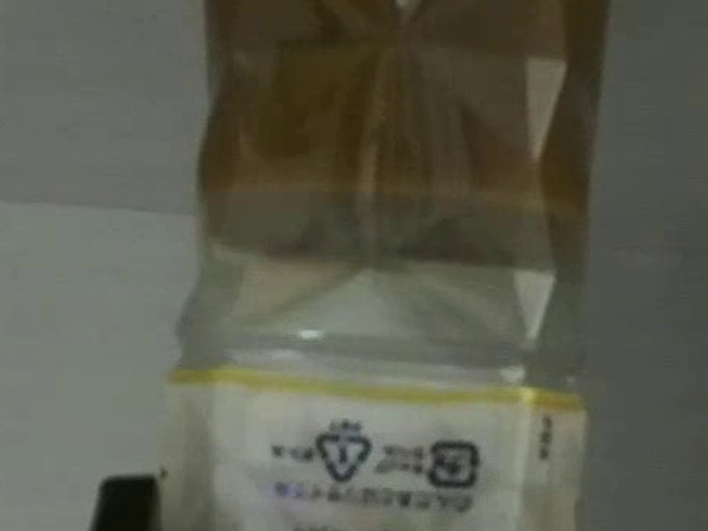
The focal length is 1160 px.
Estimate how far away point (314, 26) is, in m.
0.160
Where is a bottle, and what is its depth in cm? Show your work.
Position in the image: (387, 314)
Opposite edges: (196, 282), (572, 318)
Apparent size = sqrt((572 - 196)^2 + (318 - 282)^2) = 378 px
Physical size ≈ 5.1 cm
Distance = focal length * physical size / apparent size = 1160 * 5.1 / 378 = 15.7 cm
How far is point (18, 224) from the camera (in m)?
0.423
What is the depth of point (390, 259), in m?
0.153
